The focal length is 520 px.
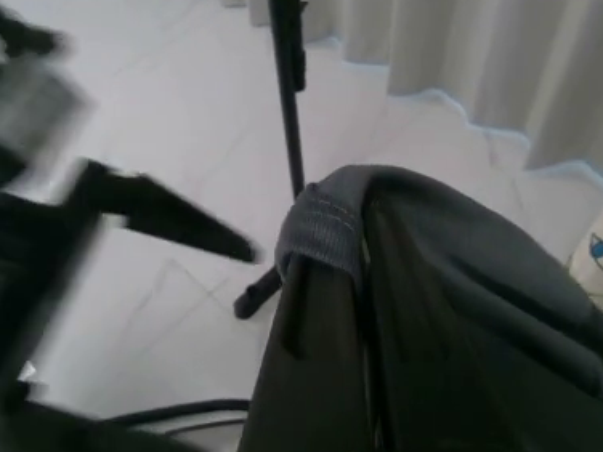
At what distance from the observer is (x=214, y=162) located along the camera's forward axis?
1309 millimetres

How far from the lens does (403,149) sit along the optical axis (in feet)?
4.271

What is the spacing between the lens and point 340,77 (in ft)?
4.828

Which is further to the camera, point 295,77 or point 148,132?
point 148,132

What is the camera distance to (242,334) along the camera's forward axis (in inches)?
40.94

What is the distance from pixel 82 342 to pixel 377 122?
87.6 centimetres

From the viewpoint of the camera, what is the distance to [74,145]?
4.480 feet

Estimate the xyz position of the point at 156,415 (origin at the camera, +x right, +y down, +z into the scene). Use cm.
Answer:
(-26.3, 34.4, 94.4)

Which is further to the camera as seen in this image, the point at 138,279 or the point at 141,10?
the point at 141,10

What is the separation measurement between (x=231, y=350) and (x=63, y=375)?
1.085 feet

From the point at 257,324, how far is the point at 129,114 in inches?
29.43

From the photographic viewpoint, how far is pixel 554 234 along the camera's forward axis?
1122mm

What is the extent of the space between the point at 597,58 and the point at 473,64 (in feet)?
0.988

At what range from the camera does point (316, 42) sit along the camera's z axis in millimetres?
1567

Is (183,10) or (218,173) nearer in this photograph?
(218,173)

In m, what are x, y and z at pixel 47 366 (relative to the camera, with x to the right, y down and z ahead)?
(-0.500, 0.276, 1.020)

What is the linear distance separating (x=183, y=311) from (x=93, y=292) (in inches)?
8.20

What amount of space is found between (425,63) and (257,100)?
0.463m

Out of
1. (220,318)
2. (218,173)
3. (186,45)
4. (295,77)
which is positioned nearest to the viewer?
(295,77)

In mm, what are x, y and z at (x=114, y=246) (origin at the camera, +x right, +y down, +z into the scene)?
(-425, 45, 1179)

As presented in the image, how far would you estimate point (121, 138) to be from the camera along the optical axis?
1.379m

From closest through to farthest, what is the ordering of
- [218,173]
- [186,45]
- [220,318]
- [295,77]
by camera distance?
[295,77], [220,318], [218,173], [186,45]

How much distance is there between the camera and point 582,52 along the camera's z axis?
100.9 cm
